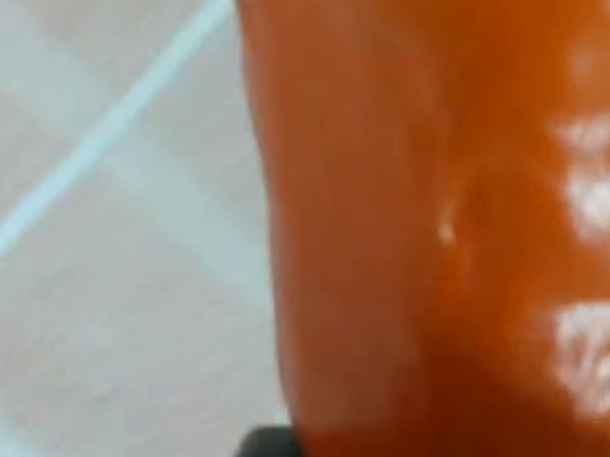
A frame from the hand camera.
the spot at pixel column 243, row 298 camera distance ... 17.8 centimeters.
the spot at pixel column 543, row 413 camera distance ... 8.9 centimeters.
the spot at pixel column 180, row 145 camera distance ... 17.0 centimeters.
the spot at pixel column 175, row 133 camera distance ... 16.9 centimeters.
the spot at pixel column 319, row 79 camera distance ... 8.8 centimeters.
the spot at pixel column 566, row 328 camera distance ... 8.7 centimeters.
